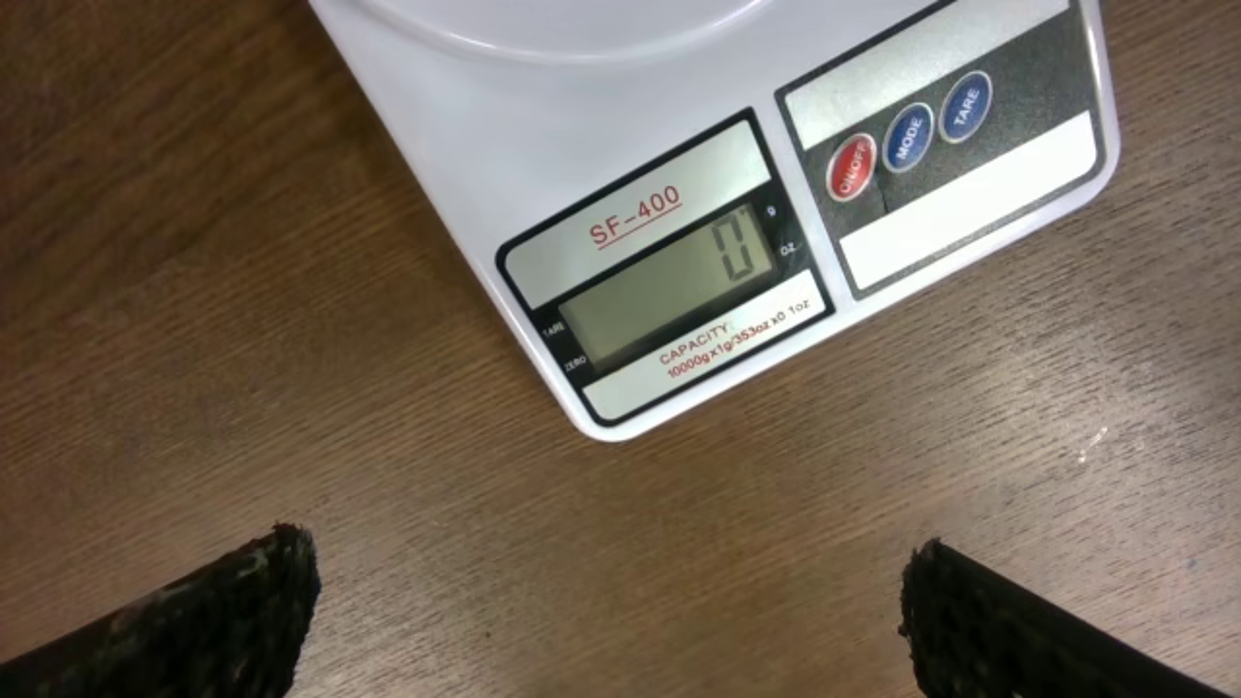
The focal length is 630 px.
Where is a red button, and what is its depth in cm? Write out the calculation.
Pixel: (850, 167)
Edges: (836, 198), (868, 134)
Size in the image = √((868 - 836)² + (198 - 134)²) = 72 px
Physical size ≈ 1.6 cm
Distance from the camera = focal length × physical size / size in the image = 630 × 1.6 / 72 = 14.0 cm
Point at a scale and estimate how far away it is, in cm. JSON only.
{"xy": [718, 167], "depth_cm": 14.5}
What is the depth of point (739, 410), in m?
0.185
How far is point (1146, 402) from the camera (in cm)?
18.9
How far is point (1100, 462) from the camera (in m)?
0.194
